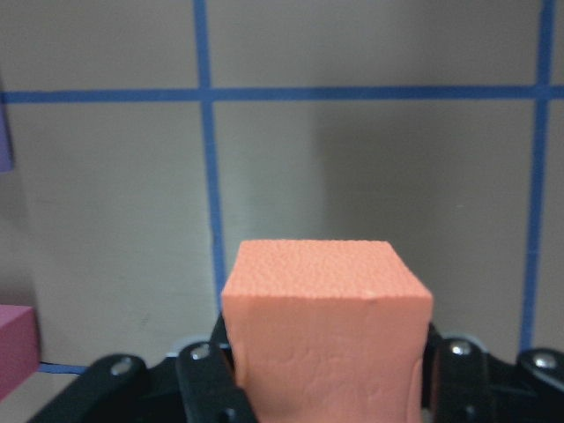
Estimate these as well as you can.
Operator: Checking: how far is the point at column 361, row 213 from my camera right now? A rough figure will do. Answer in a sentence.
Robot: The camera is separated from the point at column 361, row 213 by 12 in.
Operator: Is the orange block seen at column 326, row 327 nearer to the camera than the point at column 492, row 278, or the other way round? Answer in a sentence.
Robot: Checking the point at column 492, row 278 against the orange block seen at column 326, row 327, the one with less depth is the orange block seen at column 326, row 327.
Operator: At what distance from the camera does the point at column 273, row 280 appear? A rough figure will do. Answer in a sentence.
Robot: The point at column 273, row 280 is at a depth of 5 in.
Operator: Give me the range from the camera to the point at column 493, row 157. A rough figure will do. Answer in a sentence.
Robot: The distance from the camera to the point at column 493, row 157 is 12 in.
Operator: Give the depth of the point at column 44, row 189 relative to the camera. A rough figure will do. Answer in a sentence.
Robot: From the viewpoint of this photo, the point at column 44, row 189 is 13 in away.
